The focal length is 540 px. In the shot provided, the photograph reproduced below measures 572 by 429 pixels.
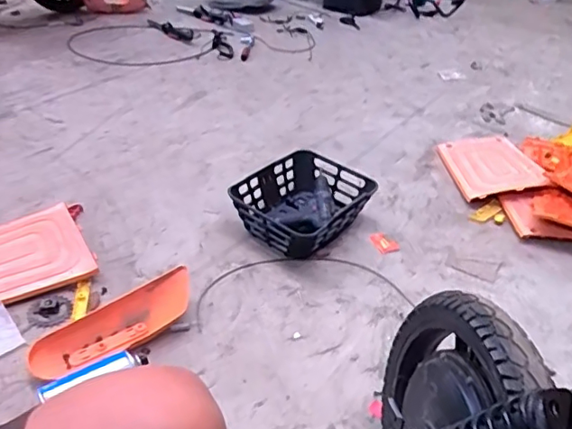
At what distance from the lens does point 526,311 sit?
1.259 meters

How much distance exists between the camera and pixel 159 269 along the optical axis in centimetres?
127.3

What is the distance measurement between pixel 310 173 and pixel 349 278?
1.369 ft

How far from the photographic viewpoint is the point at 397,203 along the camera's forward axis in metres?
1.648

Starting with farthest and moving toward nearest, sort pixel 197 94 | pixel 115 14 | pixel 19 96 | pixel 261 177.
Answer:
pixel 115 14 → pixel 197 94 → pixel 19 96 → pixel 261 177

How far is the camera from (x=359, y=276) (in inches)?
52.30

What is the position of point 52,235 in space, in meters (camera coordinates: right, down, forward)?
(-0.543, 0.049, 1.254)

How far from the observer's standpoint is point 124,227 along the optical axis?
1.354m

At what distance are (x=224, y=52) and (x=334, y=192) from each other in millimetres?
1345

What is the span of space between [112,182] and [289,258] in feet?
1.834

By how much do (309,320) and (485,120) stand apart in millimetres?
1429

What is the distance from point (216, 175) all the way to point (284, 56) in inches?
46.20

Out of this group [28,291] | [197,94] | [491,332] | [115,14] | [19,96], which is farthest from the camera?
[115,14]

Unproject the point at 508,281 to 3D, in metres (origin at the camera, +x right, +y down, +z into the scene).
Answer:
(0.559, 0.169, 1.354)

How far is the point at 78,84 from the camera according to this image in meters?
2.003

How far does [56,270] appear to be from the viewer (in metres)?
1.183

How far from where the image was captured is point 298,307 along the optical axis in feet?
4.026

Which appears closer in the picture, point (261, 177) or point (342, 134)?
point (261, 177)

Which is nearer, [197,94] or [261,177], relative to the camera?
[261,177]

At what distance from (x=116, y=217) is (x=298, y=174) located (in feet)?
1.742

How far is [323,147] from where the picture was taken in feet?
6.305

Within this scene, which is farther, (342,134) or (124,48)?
(124,48)

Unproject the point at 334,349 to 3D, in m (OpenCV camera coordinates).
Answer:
(0.102, 0.285, 1.136)
